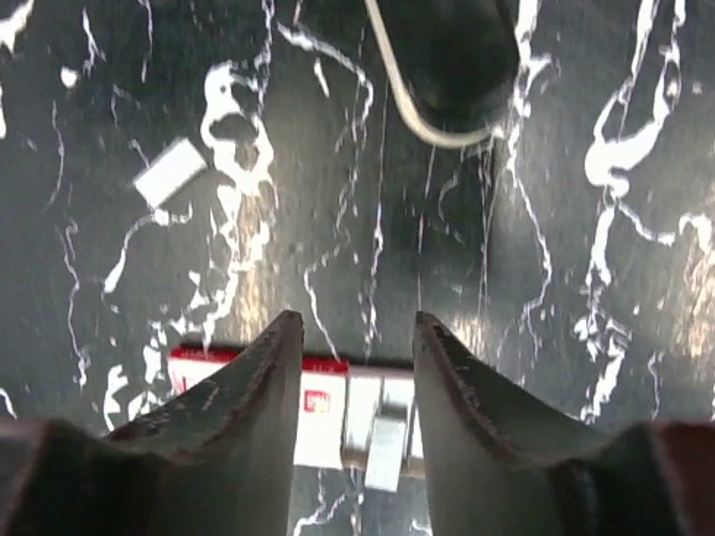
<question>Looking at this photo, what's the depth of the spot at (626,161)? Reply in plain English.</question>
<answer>Roughly 7.2 in from the viewpoint.</answer>
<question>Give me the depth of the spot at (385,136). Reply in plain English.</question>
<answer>7.6 in.</answer>
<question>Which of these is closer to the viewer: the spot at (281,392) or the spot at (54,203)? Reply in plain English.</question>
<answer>The spot at (281,392) sits closer.</answer>
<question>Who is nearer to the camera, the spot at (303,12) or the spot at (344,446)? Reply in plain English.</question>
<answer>Closer: the spot at (303,12)</answer>
